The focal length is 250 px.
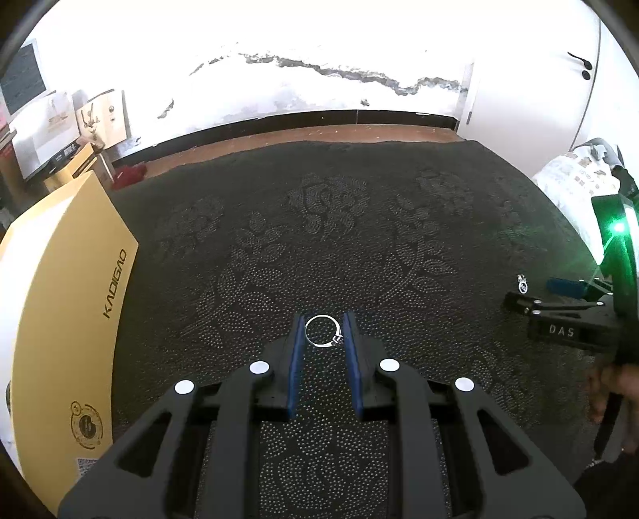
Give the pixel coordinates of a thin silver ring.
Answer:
(322, 331)

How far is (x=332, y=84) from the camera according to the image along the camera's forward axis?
1192mm

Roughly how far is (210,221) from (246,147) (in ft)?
3.92

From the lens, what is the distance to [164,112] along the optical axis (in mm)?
1044

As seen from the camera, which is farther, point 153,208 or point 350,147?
point 350,147

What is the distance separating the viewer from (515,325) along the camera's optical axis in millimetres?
171

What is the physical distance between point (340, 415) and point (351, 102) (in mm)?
1602

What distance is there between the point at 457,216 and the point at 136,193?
0.45 metres

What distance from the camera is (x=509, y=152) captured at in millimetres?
1082

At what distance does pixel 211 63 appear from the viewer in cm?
91.9

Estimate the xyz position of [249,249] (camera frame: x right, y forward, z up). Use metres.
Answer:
(-0.067, 0.223, 0.008)

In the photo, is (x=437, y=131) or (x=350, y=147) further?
(x=437, y=131)

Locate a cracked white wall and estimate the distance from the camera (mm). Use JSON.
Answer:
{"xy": [320, 88], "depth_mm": 1200}

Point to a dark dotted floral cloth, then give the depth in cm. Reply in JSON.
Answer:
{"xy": [320, 224], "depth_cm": 24.2}

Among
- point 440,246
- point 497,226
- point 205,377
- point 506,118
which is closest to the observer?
point 205,377

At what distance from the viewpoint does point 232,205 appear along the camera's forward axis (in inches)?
10.27

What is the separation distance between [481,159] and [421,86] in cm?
137.8

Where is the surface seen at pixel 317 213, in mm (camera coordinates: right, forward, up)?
(-3, 252, 46)

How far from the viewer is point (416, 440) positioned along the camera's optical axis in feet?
0.15

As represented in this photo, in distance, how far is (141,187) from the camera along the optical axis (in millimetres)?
299
